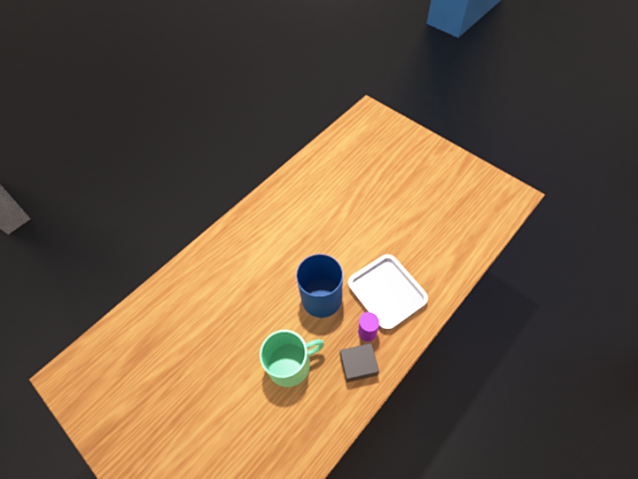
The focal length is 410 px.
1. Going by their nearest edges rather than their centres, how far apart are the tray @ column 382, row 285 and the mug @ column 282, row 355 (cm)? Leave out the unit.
12
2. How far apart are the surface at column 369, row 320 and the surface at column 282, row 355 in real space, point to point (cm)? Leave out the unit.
20
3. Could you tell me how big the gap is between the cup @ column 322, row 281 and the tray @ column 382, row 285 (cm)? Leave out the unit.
2
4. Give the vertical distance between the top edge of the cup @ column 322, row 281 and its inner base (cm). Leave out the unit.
12
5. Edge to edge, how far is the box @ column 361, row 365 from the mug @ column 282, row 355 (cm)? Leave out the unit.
3
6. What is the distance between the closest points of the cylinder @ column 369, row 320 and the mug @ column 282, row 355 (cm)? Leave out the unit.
8
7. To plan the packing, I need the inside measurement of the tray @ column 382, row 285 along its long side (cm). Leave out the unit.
13
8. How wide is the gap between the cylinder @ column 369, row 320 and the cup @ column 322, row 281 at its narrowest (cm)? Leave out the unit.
6
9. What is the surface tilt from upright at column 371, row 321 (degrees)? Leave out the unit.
90
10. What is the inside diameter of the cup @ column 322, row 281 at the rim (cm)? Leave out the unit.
9
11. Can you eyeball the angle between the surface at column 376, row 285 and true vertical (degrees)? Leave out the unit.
90
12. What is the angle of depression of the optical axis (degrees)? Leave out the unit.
60
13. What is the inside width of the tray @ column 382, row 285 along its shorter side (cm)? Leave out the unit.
11
